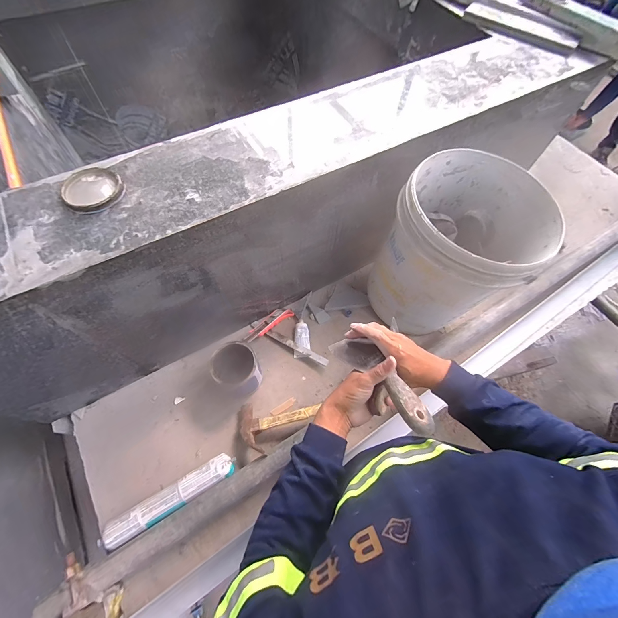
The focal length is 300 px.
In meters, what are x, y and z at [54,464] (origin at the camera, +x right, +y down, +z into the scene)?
(-0.819, 0.501, 0.950)

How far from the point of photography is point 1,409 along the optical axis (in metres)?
0.55

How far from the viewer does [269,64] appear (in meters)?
1.52

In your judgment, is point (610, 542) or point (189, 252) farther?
point (189, 252)

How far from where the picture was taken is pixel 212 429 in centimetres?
71.4

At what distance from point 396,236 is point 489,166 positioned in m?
0.25

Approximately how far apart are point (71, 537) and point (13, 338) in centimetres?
81.7

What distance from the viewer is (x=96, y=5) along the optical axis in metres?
1.10

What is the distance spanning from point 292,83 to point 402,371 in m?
1.77

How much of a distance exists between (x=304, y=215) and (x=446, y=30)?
713 millimetres

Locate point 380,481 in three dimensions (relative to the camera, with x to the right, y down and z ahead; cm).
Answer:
(7.8, 19.0, 32.5)

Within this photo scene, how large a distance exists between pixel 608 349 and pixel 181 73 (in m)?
2.69

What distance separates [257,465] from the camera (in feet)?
2.05

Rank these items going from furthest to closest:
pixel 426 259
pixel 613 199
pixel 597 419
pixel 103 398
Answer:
pixel 597 419 → pixel 613 199 → pixel 103 398 → pixel 426 259

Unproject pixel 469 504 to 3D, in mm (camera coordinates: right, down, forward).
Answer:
(127, 155, 233)

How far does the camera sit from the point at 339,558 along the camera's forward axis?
239 millimetres

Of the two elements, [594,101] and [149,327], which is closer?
[149,327]

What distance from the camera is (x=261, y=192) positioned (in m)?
0.48

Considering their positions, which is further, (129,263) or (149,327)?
(149,327)

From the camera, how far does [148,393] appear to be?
735 millimetres

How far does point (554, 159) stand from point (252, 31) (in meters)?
1.41

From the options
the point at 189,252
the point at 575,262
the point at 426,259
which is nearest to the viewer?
the point at 189,252

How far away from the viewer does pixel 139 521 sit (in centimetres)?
58.7
